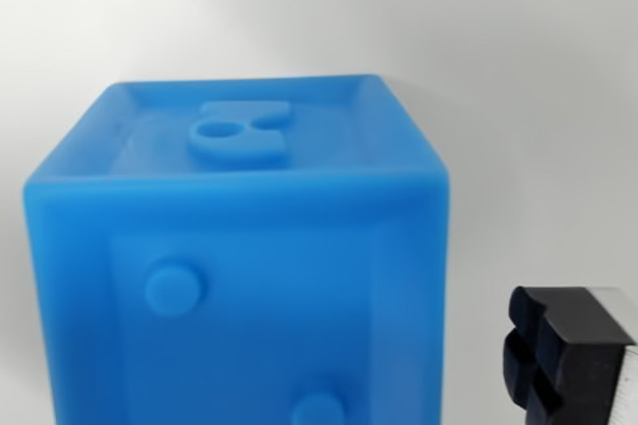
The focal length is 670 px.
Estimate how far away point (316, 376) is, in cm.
9.5
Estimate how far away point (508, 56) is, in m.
0.132
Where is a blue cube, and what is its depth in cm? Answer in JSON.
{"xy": [239, 237], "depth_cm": 9.0}
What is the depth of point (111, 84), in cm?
13.5
